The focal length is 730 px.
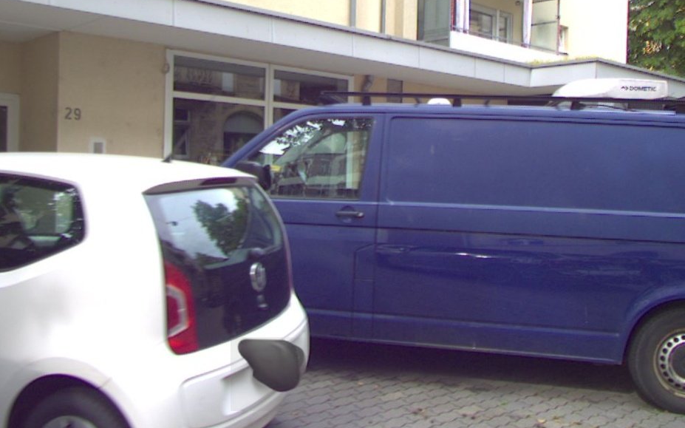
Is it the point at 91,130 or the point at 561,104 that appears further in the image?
the point at 91,130

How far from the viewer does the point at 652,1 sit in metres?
29.4

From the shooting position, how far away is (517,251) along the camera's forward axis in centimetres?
493

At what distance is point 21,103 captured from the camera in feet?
33.3

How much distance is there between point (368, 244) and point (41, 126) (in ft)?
20.8

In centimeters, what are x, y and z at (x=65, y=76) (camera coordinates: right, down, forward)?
(-361, -172, 926)

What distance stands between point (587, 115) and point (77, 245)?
3.52 meters

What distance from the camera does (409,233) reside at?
5.06m

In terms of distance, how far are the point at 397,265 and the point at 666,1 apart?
30524mm

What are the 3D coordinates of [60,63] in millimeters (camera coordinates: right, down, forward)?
(-3643, -1865, 9194)

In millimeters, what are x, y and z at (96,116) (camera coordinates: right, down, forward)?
(-3302, -1259, 9607)

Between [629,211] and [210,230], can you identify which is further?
[629,211]

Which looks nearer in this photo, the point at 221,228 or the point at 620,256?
the point at 221,228

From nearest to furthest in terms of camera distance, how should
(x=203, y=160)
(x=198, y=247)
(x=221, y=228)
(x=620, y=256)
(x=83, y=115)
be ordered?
(x=198, y=247)
(x=203, y=160)
(x=221, y=228)
(x=620, y=256)
(x=83, y=115)

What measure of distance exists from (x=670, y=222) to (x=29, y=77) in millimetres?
8415

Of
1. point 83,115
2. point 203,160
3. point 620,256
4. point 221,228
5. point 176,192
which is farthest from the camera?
point 83,115

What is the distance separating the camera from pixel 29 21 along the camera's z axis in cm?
875

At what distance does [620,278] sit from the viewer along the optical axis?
16.1ft

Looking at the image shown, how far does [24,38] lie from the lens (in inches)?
387

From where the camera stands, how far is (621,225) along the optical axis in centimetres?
489

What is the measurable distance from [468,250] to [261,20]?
569 cm

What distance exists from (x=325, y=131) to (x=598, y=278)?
2.79m

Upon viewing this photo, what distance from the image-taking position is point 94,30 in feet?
30.5
